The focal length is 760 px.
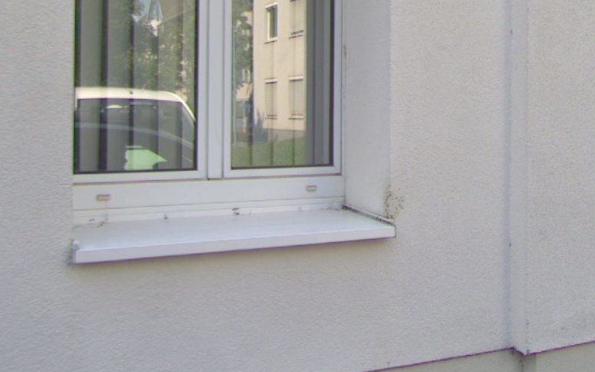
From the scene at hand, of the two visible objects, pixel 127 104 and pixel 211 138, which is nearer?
pixel 211 138

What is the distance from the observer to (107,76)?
3.42m

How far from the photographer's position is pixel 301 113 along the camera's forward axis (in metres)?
3.76

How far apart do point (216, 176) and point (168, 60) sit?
0.67 m

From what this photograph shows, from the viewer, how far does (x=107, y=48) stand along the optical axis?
3339 millimetres

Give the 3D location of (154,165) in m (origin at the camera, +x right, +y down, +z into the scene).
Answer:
(-0.62, -0.09, 3.44)

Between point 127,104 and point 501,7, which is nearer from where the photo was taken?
point 501,7

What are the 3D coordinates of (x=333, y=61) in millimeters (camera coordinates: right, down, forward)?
(153, -518, 3268)

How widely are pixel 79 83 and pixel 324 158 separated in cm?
109

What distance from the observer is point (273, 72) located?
3.78 m

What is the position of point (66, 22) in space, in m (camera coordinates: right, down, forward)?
(-0.87, -0.60, 2.96)

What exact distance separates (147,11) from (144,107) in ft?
1.36

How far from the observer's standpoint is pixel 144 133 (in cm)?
348

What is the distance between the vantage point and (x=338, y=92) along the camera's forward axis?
3.23 meters

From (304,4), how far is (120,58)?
926 millimetres

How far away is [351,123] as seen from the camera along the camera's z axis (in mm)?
3133

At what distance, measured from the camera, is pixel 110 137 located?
11.3ft

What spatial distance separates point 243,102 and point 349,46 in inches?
30.1

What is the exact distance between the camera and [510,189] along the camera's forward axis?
3113 mm

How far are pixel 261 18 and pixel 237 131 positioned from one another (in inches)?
20.5
